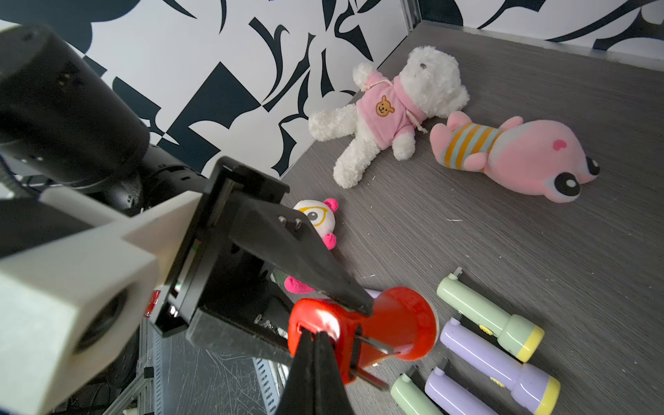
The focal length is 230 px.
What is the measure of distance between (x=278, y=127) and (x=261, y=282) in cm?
60.2

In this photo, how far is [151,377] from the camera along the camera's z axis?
0.698 m

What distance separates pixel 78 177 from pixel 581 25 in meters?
0.687

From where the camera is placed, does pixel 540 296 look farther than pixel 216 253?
Yes

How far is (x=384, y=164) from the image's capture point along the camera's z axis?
532 mm

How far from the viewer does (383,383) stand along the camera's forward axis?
0.114m

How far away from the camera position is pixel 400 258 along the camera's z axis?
437 millimetres

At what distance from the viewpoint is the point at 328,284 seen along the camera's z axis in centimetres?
11.3

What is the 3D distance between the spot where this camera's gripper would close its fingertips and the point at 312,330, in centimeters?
1.7

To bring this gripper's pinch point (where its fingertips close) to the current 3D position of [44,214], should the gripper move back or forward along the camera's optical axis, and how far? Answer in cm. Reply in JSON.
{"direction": "back", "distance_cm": 2.7}

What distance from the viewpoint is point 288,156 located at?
0.768 m

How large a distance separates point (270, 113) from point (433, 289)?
0.570m

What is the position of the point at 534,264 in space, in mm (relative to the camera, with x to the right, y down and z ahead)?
(308, 74, 333)

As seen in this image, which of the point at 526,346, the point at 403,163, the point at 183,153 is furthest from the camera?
the point at 183,153

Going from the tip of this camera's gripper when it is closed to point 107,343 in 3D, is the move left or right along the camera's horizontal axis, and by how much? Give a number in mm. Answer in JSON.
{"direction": "left", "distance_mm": 66}

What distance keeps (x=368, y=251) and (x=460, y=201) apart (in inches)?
7.50

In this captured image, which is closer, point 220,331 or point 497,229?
point 220,331

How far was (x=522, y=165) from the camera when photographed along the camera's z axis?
313 mm

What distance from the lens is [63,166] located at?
11.8cm

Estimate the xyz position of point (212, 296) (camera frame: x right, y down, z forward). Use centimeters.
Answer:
(-6.0, 4.6, 13.0)

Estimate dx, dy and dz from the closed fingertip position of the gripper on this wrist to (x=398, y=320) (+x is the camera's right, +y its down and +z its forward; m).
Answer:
(0.044, 0.009, 0.037)

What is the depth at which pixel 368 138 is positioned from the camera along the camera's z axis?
50.7 centimetres

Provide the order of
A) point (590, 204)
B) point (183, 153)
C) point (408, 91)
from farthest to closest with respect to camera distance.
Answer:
point (183, 153), point (408, 91), point (590, 204)

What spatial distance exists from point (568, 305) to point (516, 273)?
59 mm

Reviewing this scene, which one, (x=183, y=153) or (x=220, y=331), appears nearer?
(x=220, y=331)

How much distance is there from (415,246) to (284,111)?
1.624 feet

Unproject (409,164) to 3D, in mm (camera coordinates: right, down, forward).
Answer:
(192, -90, 497)
